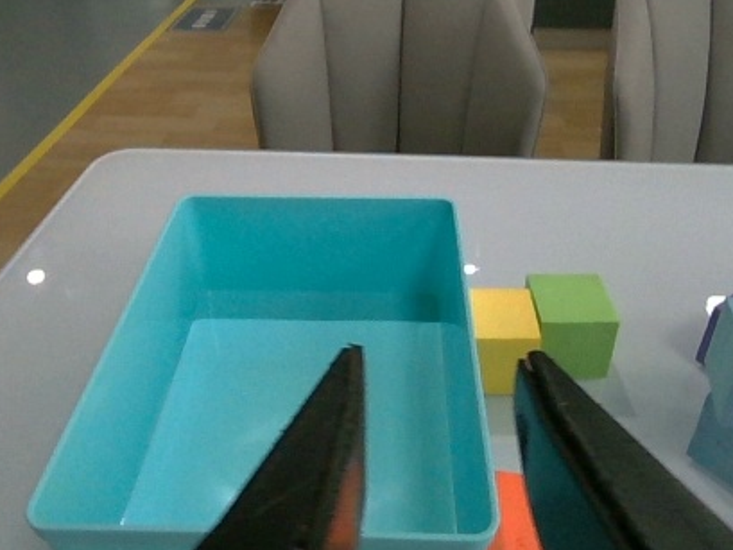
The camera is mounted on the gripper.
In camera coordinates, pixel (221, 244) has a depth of 642 mm.
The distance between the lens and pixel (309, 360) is 605 mm.
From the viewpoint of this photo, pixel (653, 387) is 578 mm away.
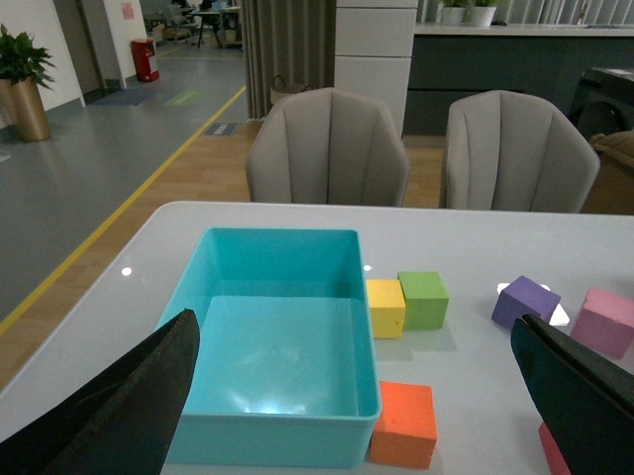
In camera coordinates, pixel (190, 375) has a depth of 95 mm.
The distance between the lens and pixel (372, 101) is 973 mm.
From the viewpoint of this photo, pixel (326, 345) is 552 mm away.
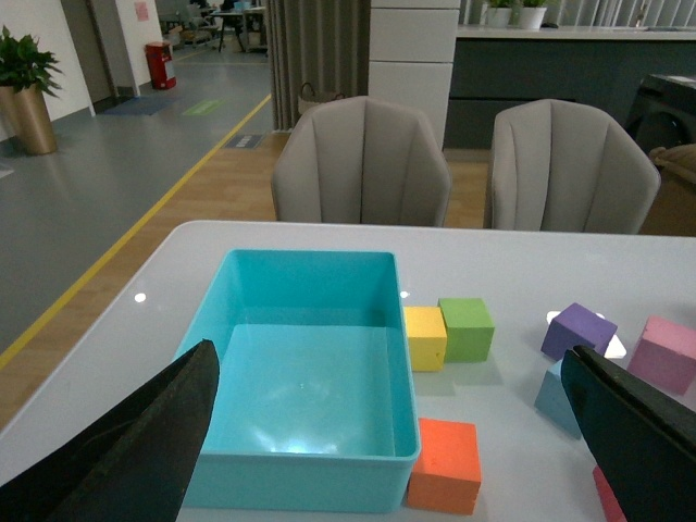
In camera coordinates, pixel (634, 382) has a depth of 83 mm.
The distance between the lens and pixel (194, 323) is 489 mm.
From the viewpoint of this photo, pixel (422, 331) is 538 mm away.
